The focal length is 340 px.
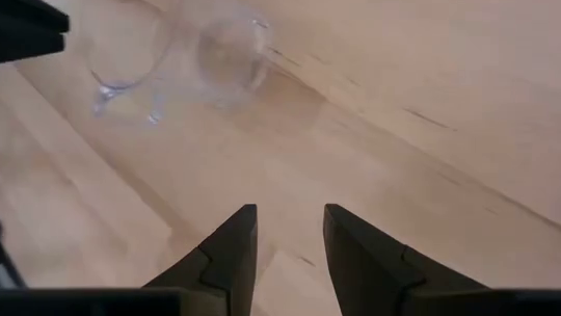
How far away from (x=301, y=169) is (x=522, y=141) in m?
0.108

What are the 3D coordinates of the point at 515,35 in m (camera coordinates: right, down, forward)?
(0.105, -0.055, 0.155)

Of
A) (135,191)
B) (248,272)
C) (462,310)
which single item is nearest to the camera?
(462,310)

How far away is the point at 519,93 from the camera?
0.154m

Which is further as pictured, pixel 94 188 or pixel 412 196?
pixel 94 188

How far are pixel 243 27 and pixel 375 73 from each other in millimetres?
96

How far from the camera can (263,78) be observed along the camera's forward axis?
0.217m

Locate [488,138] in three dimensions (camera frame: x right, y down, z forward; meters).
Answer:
(0.096, -0.009, 0.160)

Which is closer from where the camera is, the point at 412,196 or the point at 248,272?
the point at 248,272

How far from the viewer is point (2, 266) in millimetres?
392

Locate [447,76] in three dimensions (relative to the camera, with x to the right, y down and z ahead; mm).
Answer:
(81, -40, 168)

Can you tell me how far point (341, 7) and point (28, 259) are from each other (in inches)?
16.18

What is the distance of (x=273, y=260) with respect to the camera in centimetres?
21.2

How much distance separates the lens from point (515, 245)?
0.155 metres

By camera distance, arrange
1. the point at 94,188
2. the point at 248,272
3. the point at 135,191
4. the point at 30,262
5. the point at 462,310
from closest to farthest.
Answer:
1. the point at 462,310
2. the point at 248,272
3. the point at 135,191
4. the point at 94,188
5. the point at 30,262

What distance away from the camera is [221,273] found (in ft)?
0.207

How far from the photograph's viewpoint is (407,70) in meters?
0.176

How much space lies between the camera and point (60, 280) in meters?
0.329

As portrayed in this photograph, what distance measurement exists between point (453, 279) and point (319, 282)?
142 mm

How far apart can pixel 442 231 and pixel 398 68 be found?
85 millimetres

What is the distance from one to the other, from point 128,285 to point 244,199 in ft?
0.469

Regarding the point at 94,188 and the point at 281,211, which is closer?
the point at 281,211

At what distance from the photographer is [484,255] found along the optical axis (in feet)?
0.525
